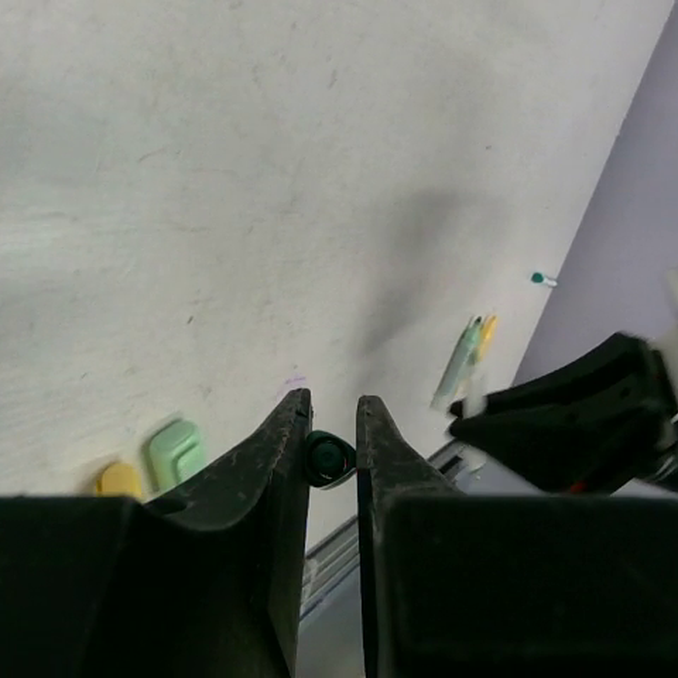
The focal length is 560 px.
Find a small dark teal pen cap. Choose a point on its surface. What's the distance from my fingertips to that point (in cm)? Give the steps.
Where the fingertips would meet: pixel (336, 407), depth: about 14.9 cm
Small dark teal pen cap: pixel (326, 456), depth: about 12.4 cm
Forward = object depth - fingertip depth = 12.4 - 14.9 = -2.5 cm
Right of the fingertips: about -0.1 cm
Down from the fingertips: about 0.8 cm
Total distance = sqrt(forward^2 + right^2 + down^2) = sqrt((-2.5)^2 + (-0.1)^2 + 0.8^2) = 2.6 cm
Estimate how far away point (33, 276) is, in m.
0.168
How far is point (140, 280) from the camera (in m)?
0.202
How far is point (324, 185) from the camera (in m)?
0.264
